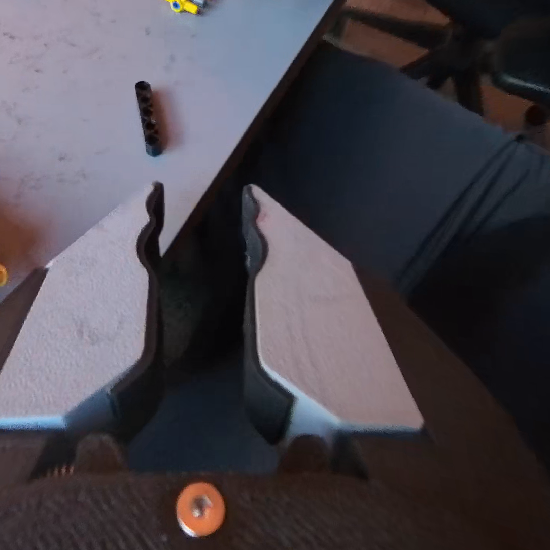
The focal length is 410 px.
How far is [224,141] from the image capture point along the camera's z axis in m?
0.19

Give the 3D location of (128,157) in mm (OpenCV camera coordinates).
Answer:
(-69, -55, 173)

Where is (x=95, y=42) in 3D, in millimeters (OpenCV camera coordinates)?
(-97, -125, 190)

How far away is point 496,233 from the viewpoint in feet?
0.97

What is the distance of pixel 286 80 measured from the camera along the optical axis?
0.22 m

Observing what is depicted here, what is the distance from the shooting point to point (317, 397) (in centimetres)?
7.2

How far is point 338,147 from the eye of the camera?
31.6cm

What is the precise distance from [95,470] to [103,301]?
0.03 meters

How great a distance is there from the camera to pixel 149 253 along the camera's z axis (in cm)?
10.0

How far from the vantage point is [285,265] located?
0.10 meters

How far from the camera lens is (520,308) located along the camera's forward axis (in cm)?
21.9

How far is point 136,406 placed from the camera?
0.238 ft

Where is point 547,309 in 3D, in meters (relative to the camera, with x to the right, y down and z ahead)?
(0.116, 0.012, 0.208)
